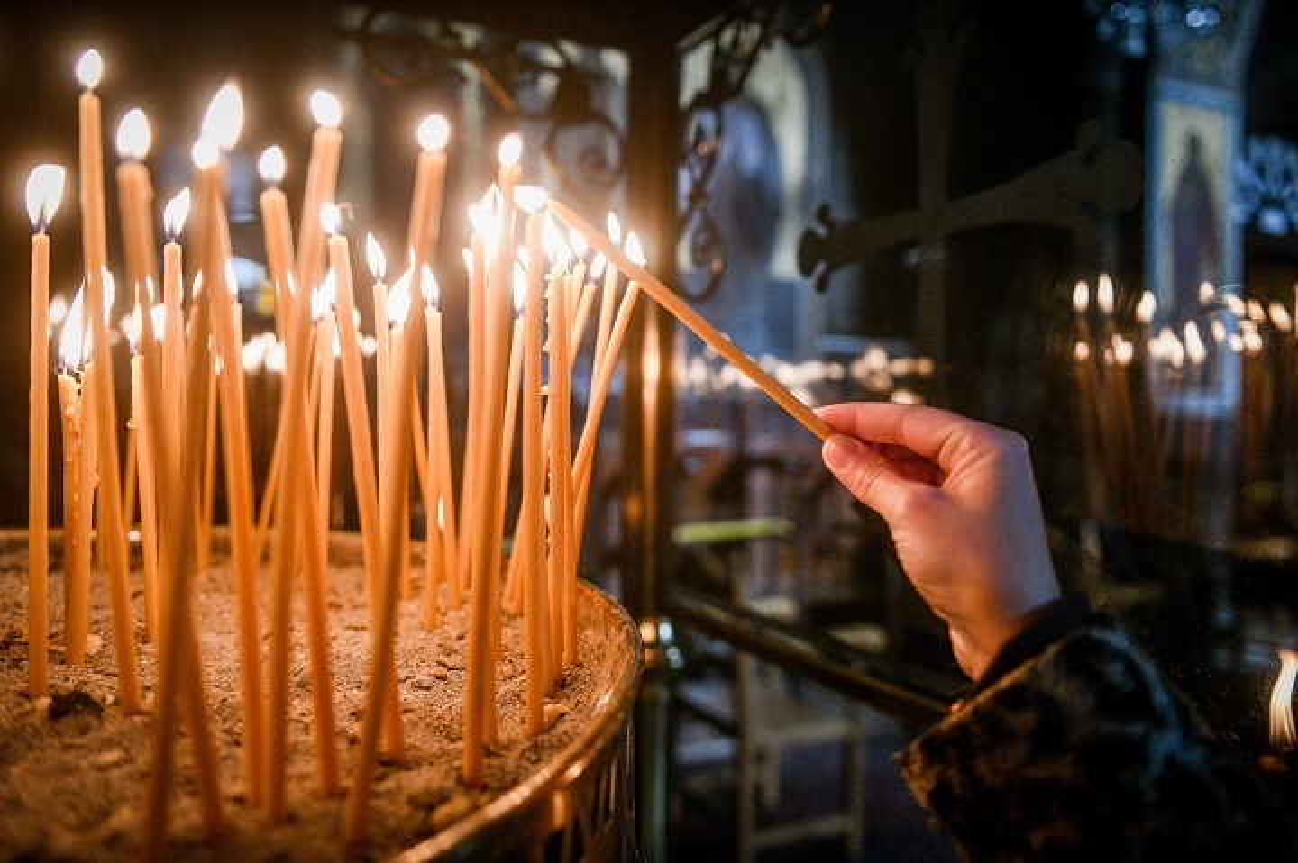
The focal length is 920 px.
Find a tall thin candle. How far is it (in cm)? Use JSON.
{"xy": [38, 429], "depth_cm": 40.8}
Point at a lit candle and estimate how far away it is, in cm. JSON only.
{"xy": [384, 590], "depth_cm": 29.0}
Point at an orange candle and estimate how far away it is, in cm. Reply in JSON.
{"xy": [105, 375], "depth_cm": 35.2}
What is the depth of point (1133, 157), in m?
0.538
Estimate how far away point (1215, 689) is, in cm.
49.3
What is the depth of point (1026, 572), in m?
0.394
